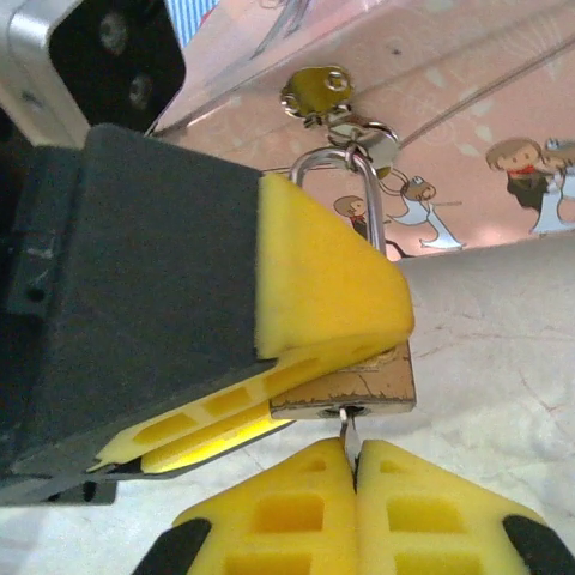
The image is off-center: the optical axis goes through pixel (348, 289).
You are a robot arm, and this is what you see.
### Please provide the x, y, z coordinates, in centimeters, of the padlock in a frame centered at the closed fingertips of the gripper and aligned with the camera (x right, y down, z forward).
(0.1, -1.6, 0.0)

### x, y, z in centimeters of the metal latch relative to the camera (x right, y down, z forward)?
(-0.7, -5.1, 12.0)

